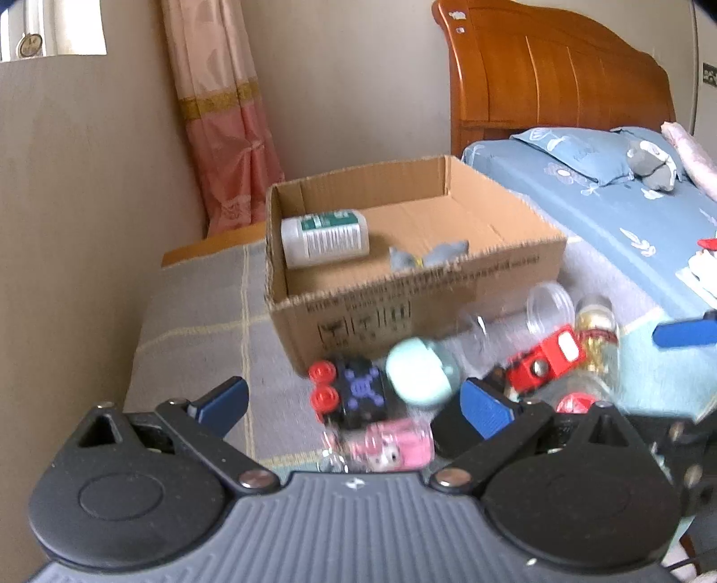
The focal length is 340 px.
the white bottle at (325, 238) observed depth ... 309 mm.
the point at (280, 76) rearward offset from the point at (580, 371) ... 758 mm.
distance from camera to the point at (401, 114) ... 1137 mm.
range to the point at (441, 140) ... 1238 mm.
the point at (317, 238) depth from viewpoint ... 308 mm.
nearer the camera, the point at (600, 111) or the point at (623, 367) ... The point at (623, 367).
